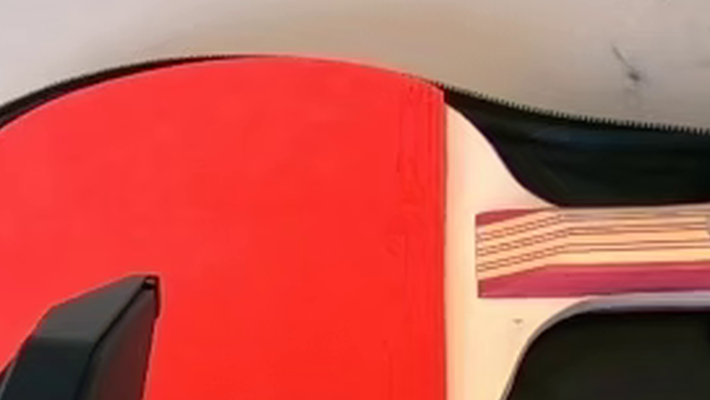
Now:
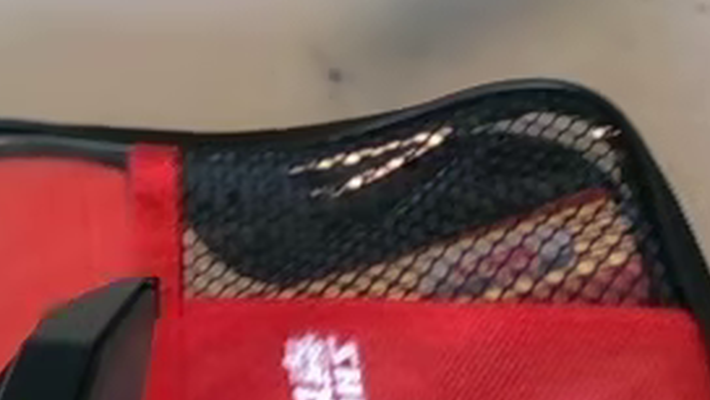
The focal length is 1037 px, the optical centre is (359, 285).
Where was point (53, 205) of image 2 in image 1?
[352, 131]
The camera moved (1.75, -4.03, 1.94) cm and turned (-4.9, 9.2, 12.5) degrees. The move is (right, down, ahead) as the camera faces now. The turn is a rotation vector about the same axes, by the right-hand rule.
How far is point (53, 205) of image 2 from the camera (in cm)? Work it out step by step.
Match in image 1: (352, 131)
Lens distortion: small
With the camera's turn undone = (352, 131) rotated by (4.9, -9.2, -12.5) degrees = (139, 60)
Shift in y = 60 - 205 = -145 px
Pixels from centre = 60 - 285 = -225 px
Depth = (focal length × move down - pixels from centre × move ahead) / shift = (1037 × (-4.03) - (-225) × 1.94) / (-145) = (-4179.11 - (-436.5)) / (-145) = -3742.61 / (-145) = 25.8 cm
